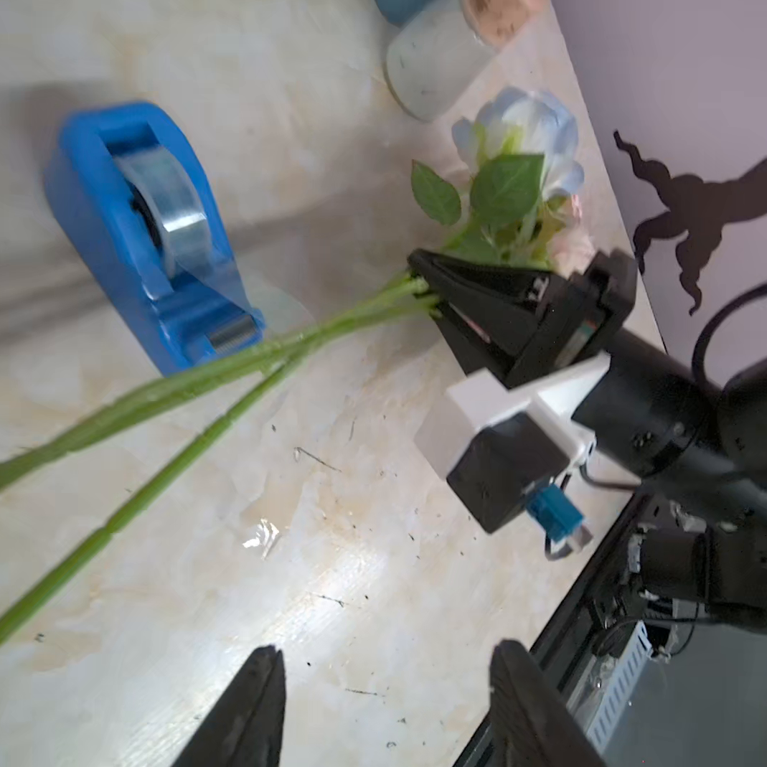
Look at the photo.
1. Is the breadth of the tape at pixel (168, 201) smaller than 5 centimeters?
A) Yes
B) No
A) Yes
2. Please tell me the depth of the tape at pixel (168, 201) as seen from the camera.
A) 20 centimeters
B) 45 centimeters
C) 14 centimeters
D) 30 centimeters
A) 20 centimeters
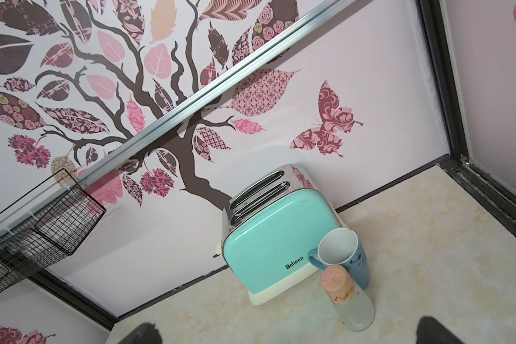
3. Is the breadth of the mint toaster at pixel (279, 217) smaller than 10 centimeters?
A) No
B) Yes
A) No
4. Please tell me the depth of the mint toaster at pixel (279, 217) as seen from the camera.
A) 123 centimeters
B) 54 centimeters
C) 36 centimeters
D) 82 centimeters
B) 54 centimeters
